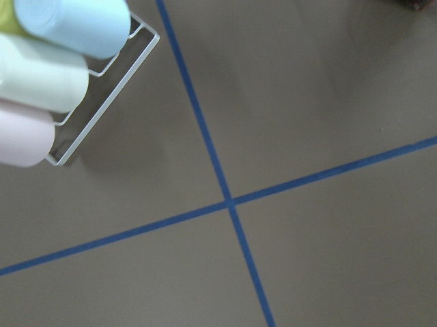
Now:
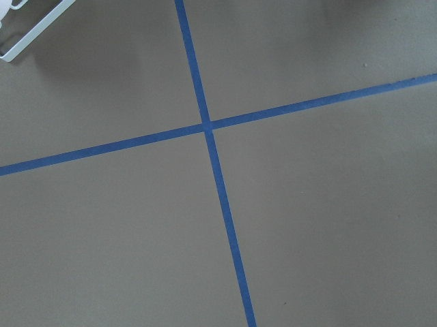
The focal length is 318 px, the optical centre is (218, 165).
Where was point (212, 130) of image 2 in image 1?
[235, 206]
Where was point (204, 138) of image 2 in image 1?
[228, 213]
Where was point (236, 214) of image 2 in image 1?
[264, 282]
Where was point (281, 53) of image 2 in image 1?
[293, 128]
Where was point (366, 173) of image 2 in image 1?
[391, 236]
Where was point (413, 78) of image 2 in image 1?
[436, 136]
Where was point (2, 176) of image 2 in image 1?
[67, 257]
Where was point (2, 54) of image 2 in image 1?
[58, 159]
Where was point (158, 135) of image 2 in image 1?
[187, 215]
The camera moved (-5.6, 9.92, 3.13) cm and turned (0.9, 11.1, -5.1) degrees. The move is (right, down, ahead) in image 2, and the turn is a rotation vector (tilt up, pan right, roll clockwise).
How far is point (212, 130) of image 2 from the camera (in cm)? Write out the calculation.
In image 1: (235, 206)
Lens distortion: small
Without the rotation = (235, 206) rotated by (-0.9, -11.1, 5.1) degrees = (169, 210)
Disparity in y = 210 - 130 = 80 px
Pixels from centre = 210 - 165 = 45 px
Depth = (focal length × move down - pixels from centre × move ahead) / disparity = (318 × 9.92 - 45 × 3.13) / 80 = (3154.56 - 140.85) / 80 = 3013.71 / 80 = 37.7 cm
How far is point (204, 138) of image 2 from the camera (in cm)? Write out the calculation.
In image 1: (228, 213)
Lens distortion: small
Without the rotation = (228, 213) rotated by (-0.9, -11.1, 5.1) degrees = (161, 217)
Disparity in y = 217 - 138 = 79 px
Pixels from centre = 217 - 165 = 52 px
Depth = (focal length × move down - pixels from centre × move ahead) / disparity = (318 × 9.92 - 52 × 3.13) / 79 = (3154.56 - 162.76) / 79 = 2991.8 / 79 = 37.9 cm
